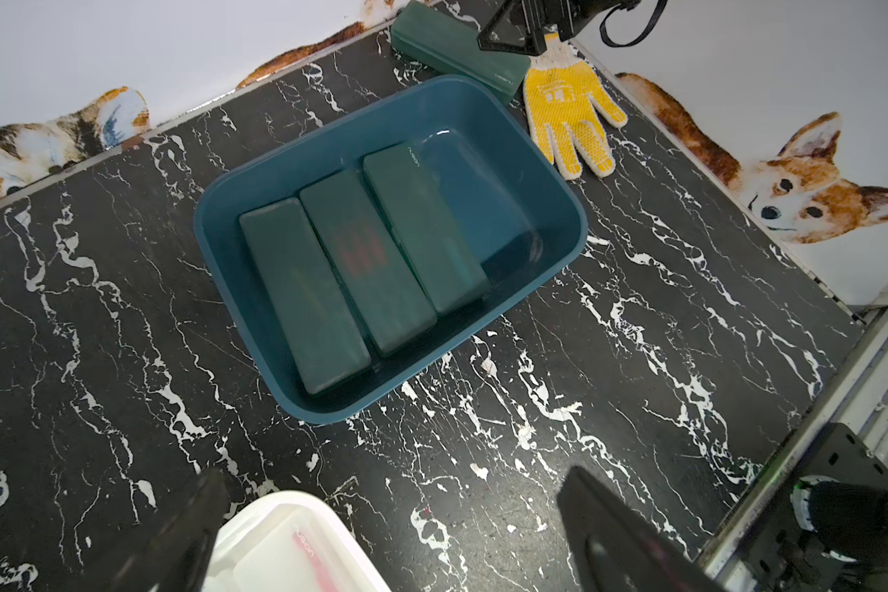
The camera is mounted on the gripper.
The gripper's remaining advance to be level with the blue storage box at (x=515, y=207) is 14.1 in.
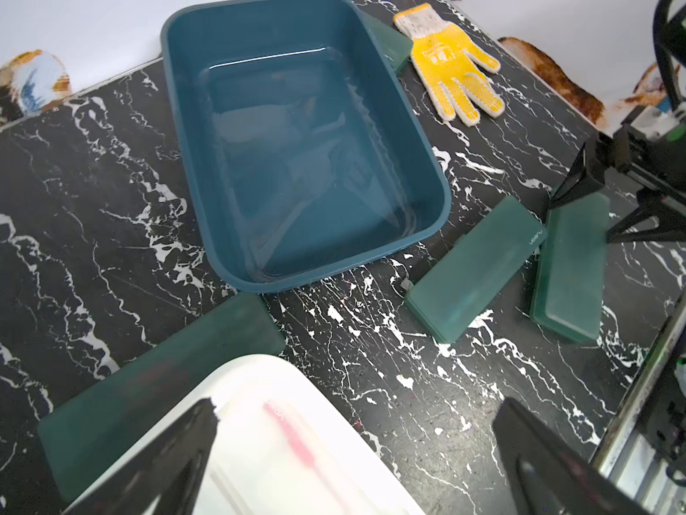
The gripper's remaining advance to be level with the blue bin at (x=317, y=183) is 11.9 in.
